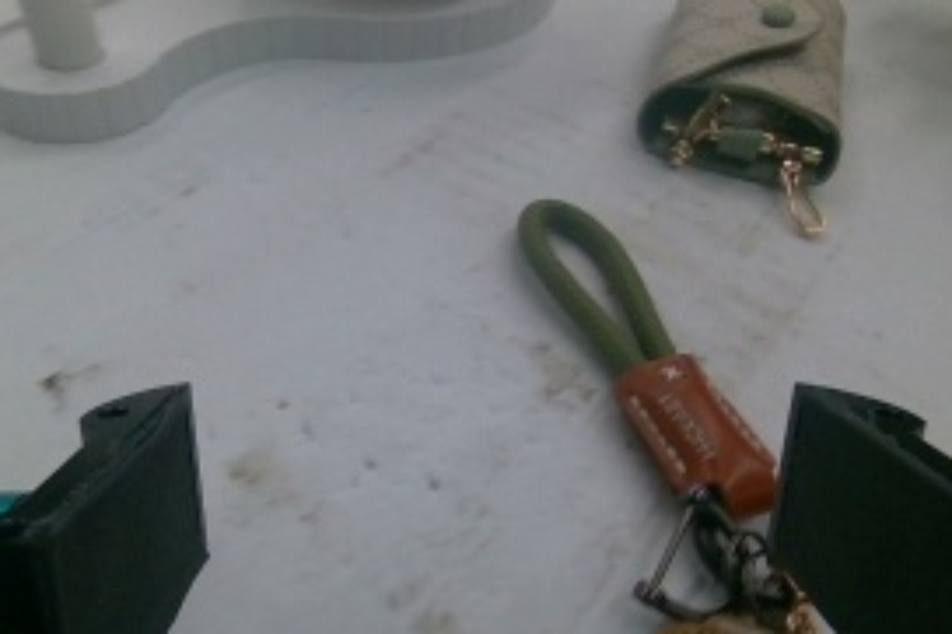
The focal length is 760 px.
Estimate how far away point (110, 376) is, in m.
0.17
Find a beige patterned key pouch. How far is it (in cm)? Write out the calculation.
Pixel: (743, 110)
Edge pixels: (642, 109), (838, 118)
Apparent size = √((838 - 642)² + (118 - 109)²) = 196 px
Physical size ≈ 5.8 cm
Distance = focal length · physical size / apparent size = 760 · 5.8 / 196 = 22.5 cm
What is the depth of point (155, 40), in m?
0.24
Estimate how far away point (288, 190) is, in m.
0.22
